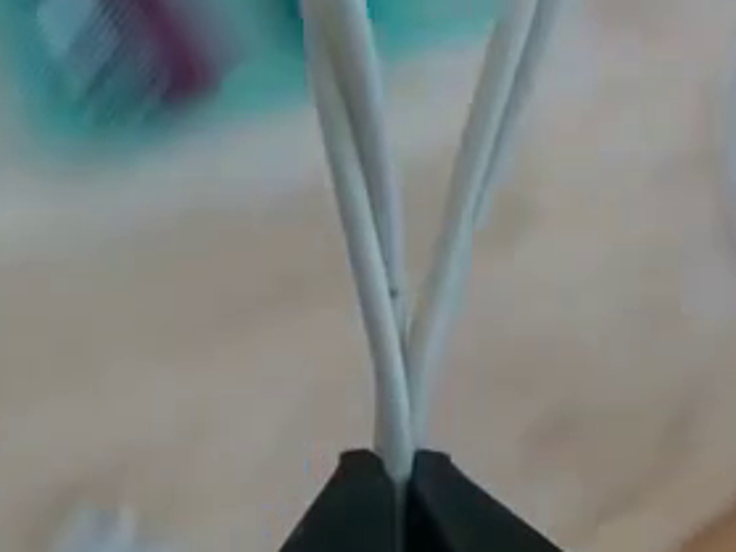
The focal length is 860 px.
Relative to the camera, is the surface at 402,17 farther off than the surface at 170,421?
yes

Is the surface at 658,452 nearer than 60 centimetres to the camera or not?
yes

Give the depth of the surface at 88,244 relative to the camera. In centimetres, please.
27.1 centimetres

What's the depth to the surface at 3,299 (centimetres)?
25.6 centimetres

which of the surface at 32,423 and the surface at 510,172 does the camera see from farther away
the surface at 510,172

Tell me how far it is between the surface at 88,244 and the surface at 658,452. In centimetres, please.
29.3 centimetres

